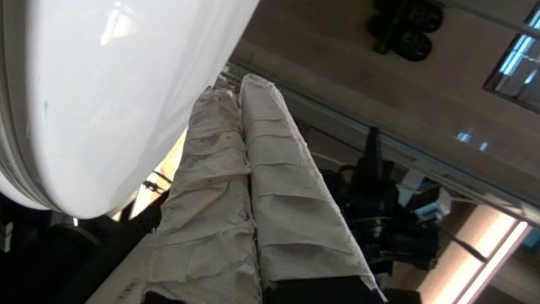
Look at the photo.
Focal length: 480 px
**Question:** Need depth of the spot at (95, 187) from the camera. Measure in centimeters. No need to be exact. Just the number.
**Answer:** 31

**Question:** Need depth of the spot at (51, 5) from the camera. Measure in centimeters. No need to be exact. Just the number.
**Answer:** 17

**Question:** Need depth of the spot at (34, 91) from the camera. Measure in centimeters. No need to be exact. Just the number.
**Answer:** 19

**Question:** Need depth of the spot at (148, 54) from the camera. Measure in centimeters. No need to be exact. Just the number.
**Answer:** 28

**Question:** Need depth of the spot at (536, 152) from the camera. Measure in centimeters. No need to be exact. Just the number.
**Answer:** 182

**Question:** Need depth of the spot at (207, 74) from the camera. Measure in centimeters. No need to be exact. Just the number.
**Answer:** 44

